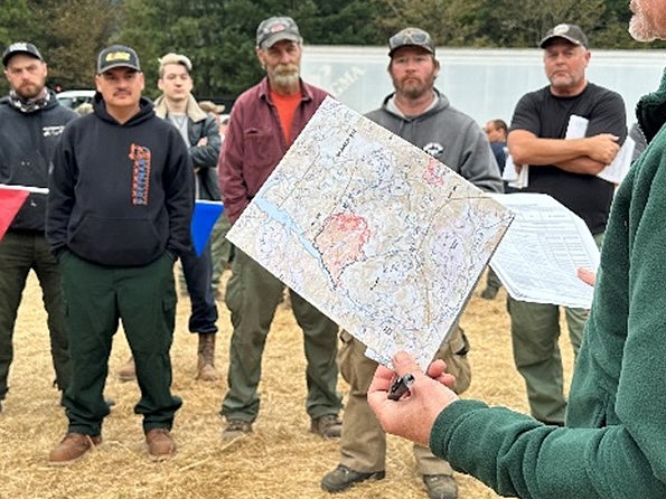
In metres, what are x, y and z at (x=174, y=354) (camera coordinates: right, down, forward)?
(-1.27, 0.83, 7.56)

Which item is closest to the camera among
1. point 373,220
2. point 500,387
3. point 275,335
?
point 373,220

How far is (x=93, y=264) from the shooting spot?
525 centimetres

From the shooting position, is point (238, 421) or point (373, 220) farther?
point (238, 421)

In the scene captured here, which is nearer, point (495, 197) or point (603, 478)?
point (603, 478)

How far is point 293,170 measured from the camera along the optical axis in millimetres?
2218

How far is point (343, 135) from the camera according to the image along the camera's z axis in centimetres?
220

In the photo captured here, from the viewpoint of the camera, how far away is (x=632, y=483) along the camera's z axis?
1153 millimetres

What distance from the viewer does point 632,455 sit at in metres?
1.16

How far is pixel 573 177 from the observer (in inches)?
214

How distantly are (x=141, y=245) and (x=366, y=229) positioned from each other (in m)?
3.40

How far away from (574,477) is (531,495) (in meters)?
0.08

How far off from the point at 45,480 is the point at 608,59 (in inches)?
392

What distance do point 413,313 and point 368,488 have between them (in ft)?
10.9

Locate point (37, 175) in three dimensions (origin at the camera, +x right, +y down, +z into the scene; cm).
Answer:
(-194, -49, 612)

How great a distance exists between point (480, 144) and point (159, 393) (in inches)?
90.6

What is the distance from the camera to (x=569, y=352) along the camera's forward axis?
823 cm

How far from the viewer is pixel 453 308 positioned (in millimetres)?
1836

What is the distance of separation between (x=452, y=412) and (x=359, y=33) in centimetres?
3338

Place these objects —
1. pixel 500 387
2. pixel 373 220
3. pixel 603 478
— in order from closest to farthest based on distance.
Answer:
pixel 603 478 → pixel 373 220 → pixel 500 387

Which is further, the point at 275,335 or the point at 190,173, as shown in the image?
the point at 275,335

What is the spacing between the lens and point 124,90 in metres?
5.30

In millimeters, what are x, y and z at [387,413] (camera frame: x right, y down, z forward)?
(89, 267, 1561)
